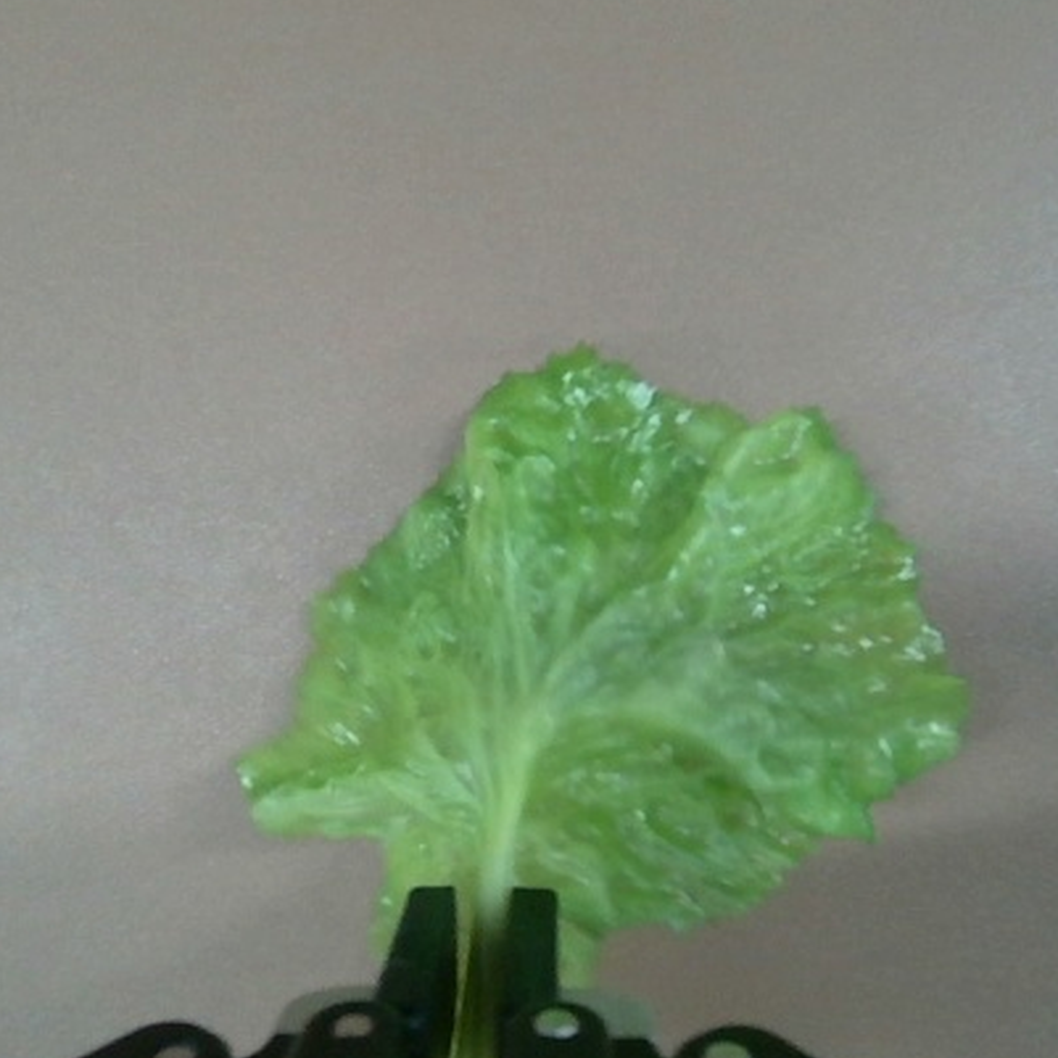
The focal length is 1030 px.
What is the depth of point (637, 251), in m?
0.21
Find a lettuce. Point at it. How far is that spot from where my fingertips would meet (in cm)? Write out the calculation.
Where the fingertips would meet: at (479, 989), depth: about 16.4 cm
Lettuce: at (631, 668), depth: about 17.4 cm
Ahead = object depth - fingertip depth = 17.4 - 16.4 = 1.0 cm
Right of the fingertips: about 2.5 cm
Down from the fingertips: about -5.1 cm
Straight-line distance = sqrt(ahead^2 + right^2 + down^2) = sqrt(1.0^2 + 2.5^2 + (-5.1)^2) = 5.8 cm
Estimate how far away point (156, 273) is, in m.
0.21
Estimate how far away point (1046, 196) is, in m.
0.21
